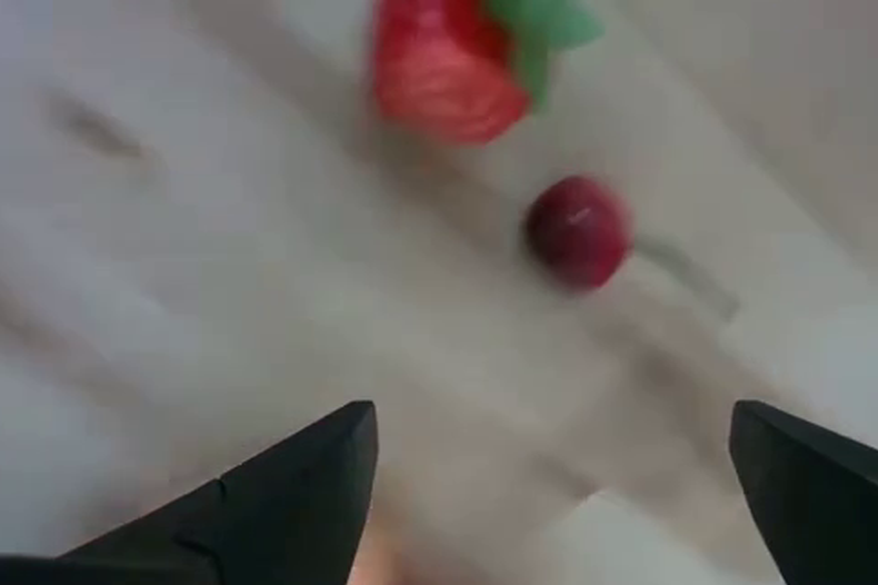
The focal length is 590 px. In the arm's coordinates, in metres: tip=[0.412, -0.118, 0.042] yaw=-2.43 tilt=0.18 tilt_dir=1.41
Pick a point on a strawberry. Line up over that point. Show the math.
Strawberry: at (455, 66)
Going straight down, the gripper lands at: (582, 318)
Error right in the picture ≈ -0.023 m
Error up in the picture ≈ 0.059 m
Picture right, in the arm's axes = (cos(yaw), sin(yaw)) = (cos(-2.43), sin(-2.43)) = (-0.757, -0.653)
Picture up, in the arm's axes = (-sin(yaw), cos(yaw)) = (0.653, -0.757)
Move = error right · picture right + error up · picture up = -0.023 · (-0.757, -0.653) + 0.059 · (0.653, -0.757) = (0.056, -0.030) m
Goal = tip + move = (0.412, -0.118) + (0.056, -0.030) = (0.468, -0.148) m
Length of the move = √(0.056² + (-0.030)²) = 0.064 m
Lined up already (within 0.02 m)? 0.064 ≥ 0.02, so no
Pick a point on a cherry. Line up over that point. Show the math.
Cherry: at (577, 231)
Going straight down, the gripper lands at: (582, 318)
Error right in the picture ≈ -0.002 m
Error up in the picture ≈ 0.028 m
Picture right, in the arm's axes = (cos(yaw), sin(yaw)) = (cos(-2.43), sin(-2.43)) = (-0.757, -0.653)
Picture up, in the arm's axes = (-sin(yaw), cos(yaw)) = (0.653, -0.757)
Move = error right · picture right + error up · picture up = -0.002 · (-0.757, -0.653) + 0.028 · (0.653, -0.757) = (0.020, -0.020) m
Goal = tip + move = (0.412, -0.118) + (0.020, -0.020) = (0.432, -0.138) m
Length of the move = √(0.020² + (-0.020)²) = 0.028 m
Lined up already (within 0.02 m)? 0.028 ≥ 0.02, so no
